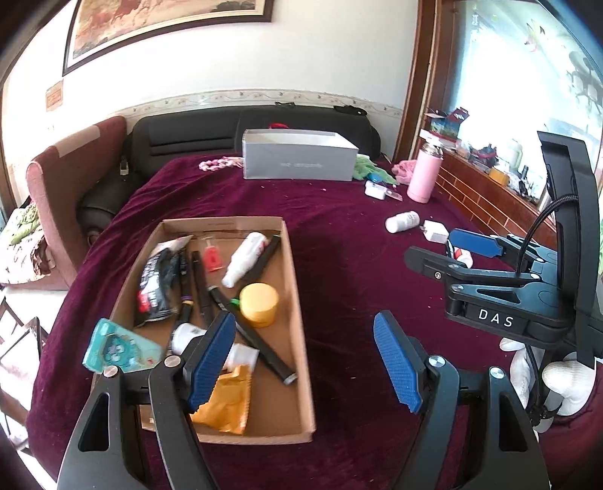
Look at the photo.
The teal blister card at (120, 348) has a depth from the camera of 149 millimetres.
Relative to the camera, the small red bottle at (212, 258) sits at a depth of 298 millimetres.
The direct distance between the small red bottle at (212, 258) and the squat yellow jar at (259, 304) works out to 116 millimetres.
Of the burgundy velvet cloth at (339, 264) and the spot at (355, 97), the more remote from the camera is the spot at (355, 97).
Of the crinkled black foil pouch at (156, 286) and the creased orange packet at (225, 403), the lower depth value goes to the creased orange packet.
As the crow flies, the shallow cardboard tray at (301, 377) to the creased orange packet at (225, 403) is 69 millimetres.
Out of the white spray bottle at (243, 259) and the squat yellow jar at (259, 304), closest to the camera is the squat yellow jar.
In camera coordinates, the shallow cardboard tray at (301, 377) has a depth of 180 millimetres.
